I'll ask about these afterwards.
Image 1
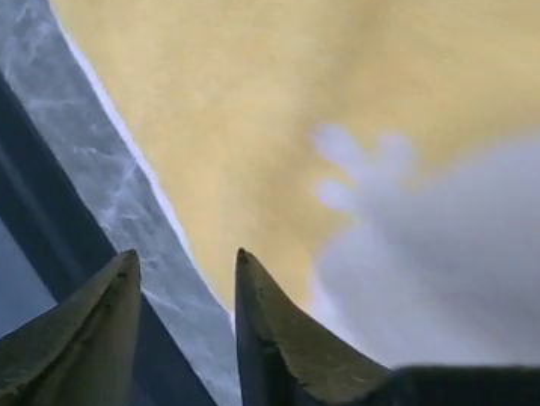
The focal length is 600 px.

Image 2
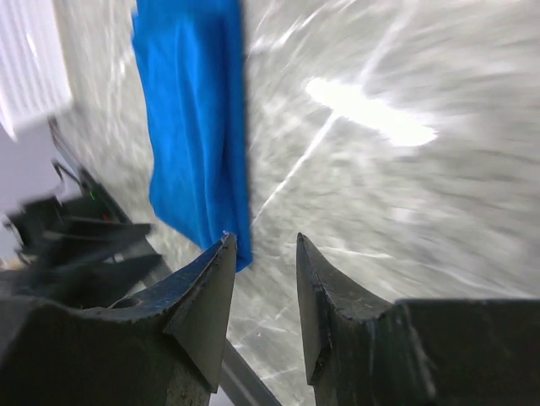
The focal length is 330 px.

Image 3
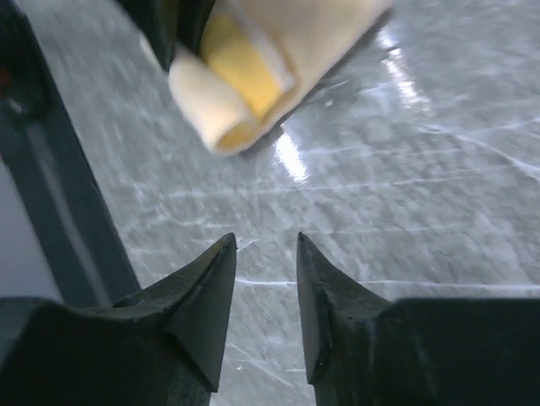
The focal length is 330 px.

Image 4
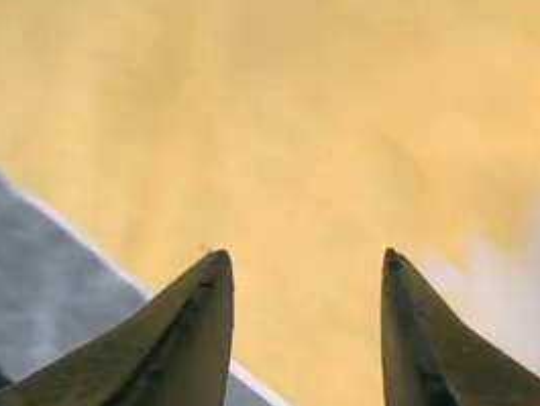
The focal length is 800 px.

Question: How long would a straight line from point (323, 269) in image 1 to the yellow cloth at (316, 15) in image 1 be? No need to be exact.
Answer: Around 0.09 metres, point to point.

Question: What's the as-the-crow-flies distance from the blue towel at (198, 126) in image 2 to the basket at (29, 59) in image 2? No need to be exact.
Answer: Somewhere around 0.40 metres.

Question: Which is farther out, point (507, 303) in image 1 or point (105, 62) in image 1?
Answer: Point (105, 62) in image 1 lies farther out.

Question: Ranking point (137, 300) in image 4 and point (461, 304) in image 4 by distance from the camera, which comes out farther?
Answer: It would be point (137, 300) in image 4.

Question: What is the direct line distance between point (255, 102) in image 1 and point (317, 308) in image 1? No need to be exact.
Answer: Roughly 0.08 metres in a straight line.

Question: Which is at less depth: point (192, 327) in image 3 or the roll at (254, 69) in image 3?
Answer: It looks like point (192, 327) in image 3 is nearer.

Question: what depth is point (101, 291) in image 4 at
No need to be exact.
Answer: The camera is 0.38 metres from point (101, 291) in image 4.

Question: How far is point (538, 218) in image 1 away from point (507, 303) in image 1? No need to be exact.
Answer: Roughly 0.03 metres in a straight line.

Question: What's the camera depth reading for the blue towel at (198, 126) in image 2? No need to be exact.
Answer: 0.27 metres, roughly.

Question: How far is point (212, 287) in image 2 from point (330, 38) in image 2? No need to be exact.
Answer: About 0.15 metres, straight-line.

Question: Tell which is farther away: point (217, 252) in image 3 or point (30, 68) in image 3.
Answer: Point (30, 68) in image 3.

